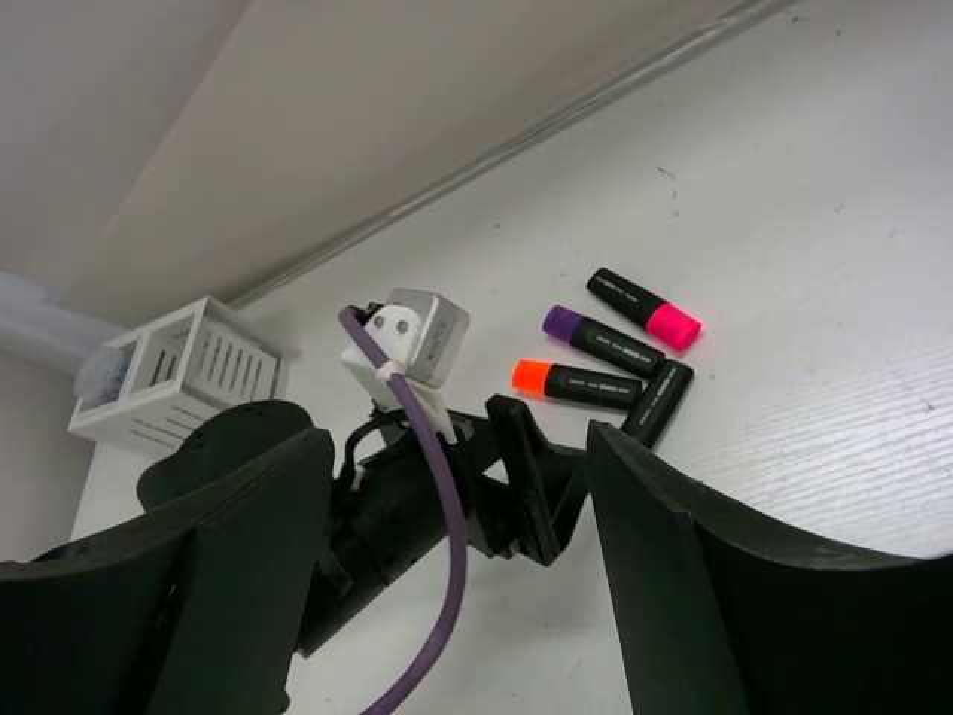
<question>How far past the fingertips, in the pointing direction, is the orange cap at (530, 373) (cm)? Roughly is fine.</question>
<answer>22 cm</answer>
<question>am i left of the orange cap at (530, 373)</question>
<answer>yep</answer>
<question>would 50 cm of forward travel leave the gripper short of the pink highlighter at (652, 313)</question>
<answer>nope</answer>
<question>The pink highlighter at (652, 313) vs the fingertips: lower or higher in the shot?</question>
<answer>higher</answer>
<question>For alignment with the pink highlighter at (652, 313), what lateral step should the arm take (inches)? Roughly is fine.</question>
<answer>5 in to the right</answer>
